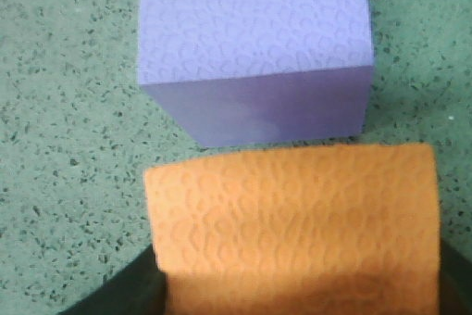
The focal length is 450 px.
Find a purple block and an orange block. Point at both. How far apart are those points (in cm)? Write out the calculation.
Purple block: pixel (255, 47), depth ≈ 11.6 cm
Orange block: pixel (299, 254), depth ≈ 8.8 cm
Gap in the image plane ≈ 4.7 cm
Depth gap = 11.6 - 8.8 = 2.8 cm
Distance = √(gap in the image plane² + depth gap²) = √(4.7² + 2.8²) = 5.5 cm
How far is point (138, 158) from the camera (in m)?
0.172
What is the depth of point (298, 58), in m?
0.114
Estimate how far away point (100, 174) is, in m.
0.171
